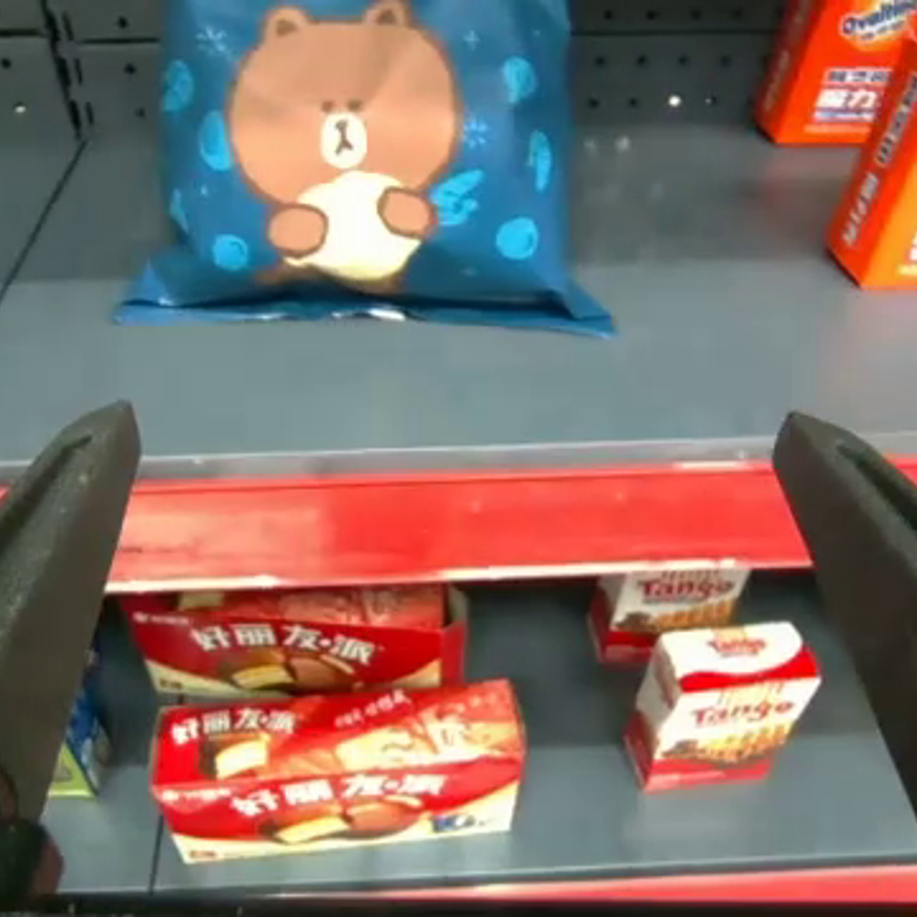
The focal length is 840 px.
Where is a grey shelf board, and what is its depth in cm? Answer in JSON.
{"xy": [818, 816], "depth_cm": 59.7}
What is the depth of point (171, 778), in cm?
52.0
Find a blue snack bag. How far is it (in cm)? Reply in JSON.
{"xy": [370, 113], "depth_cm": 30.5}
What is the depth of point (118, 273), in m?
0.388
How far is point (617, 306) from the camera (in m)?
0.366
